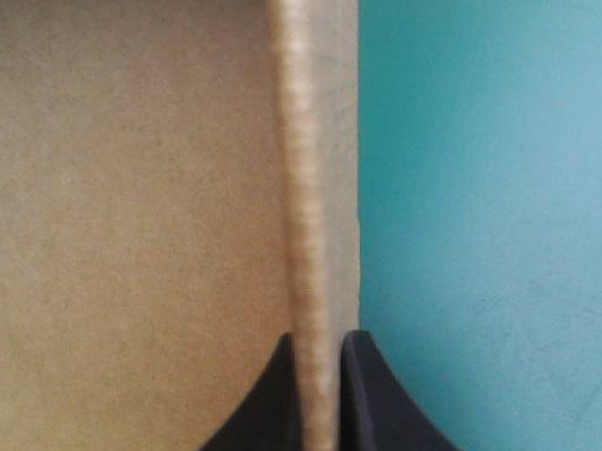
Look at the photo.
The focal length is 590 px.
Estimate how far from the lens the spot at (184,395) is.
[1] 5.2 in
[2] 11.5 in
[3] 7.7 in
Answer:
3
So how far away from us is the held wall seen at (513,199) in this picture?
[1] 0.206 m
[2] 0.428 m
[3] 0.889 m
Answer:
2
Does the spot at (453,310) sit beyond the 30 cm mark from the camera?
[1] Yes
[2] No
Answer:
1
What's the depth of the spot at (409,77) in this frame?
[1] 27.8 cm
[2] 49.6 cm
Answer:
2
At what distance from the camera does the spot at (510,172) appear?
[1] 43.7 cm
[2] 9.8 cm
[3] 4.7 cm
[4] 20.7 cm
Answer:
1
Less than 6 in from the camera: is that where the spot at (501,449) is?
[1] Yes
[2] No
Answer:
2
